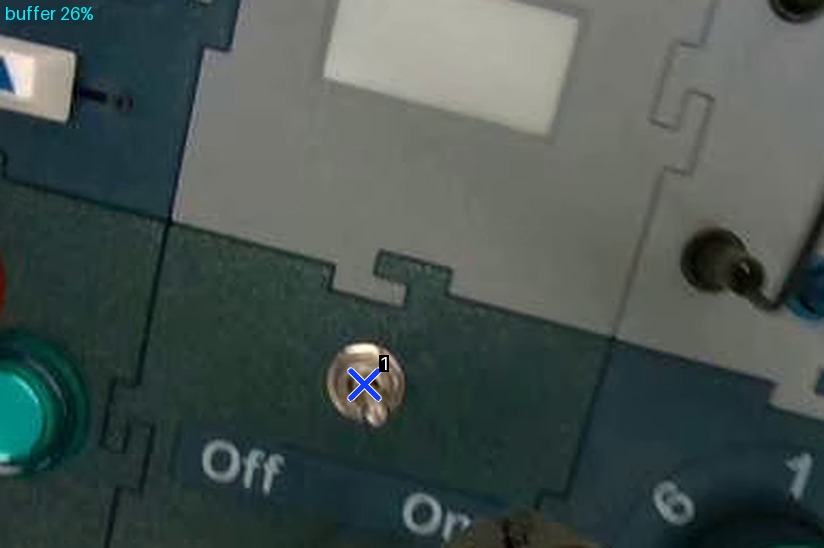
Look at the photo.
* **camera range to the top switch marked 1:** 20.3 cm
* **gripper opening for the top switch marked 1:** 1.7 cm
